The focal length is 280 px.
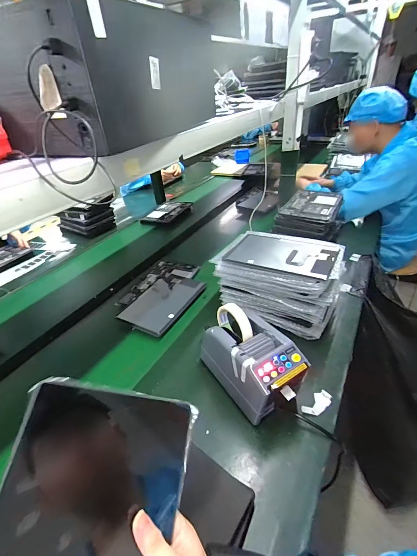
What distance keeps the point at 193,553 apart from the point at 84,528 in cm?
39.0

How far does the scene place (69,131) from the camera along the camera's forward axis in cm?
40.8

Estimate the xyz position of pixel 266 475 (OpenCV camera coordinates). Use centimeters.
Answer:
(9.6, 32.9, 47.5)

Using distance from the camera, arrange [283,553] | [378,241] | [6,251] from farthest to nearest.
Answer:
[378,241], [6,251], [283,553]

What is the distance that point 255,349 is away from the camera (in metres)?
0.518

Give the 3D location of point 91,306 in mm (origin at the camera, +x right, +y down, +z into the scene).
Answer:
(-351, 86, 852)

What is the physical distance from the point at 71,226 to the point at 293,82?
1.066 metres

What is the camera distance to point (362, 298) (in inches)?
32.18

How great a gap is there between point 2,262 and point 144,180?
3.260ft

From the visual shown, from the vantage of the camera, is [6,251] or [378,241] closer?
[6,251]

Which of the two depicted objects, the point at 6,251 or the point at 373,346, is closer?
the point at 373,346

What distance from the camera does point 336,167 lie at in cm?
172.2

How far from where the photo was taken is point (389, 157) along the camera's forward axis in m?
1.203

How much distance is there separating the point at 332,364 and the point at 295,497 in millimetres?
298

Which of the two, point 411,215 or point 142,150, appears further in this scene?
point 411,215

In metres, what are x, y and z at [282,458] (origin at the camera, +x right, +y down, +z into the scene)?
(0.129, 0.313, 0.494)

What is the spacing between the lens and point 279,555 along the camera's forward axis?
386 mm

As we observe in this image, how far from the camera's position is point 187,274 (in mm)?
955

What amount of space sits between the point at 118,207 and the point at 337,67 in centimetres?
190.4

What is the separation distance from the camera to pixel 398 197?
1.296 meters

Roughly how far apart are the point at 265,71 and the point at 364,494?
1647 millimetres

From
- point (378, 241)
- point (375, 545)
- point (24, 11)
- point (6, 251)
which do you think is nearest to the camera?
point (24, 11)

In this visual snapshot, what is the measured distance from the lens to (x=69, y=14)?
32.0cm
